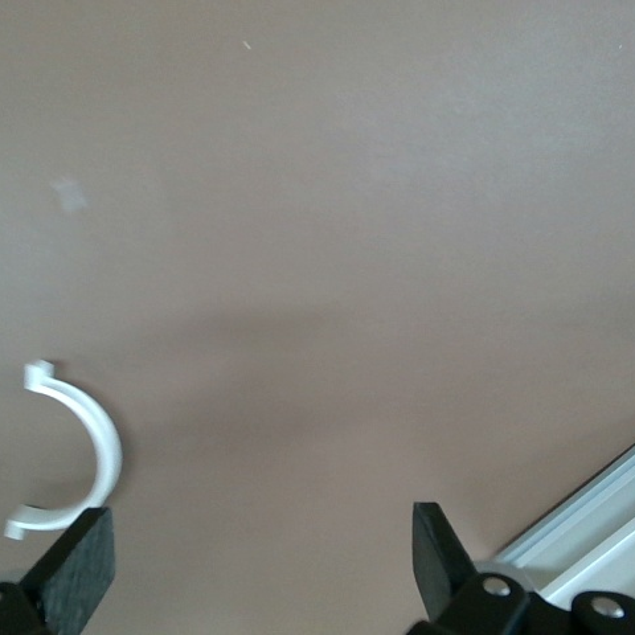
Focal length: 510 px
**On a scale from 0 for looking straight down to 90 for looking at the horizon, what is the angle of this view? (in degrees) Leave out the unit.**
12

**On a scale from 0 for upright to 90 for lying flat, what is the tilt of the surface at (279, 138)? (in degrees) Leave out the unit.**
90

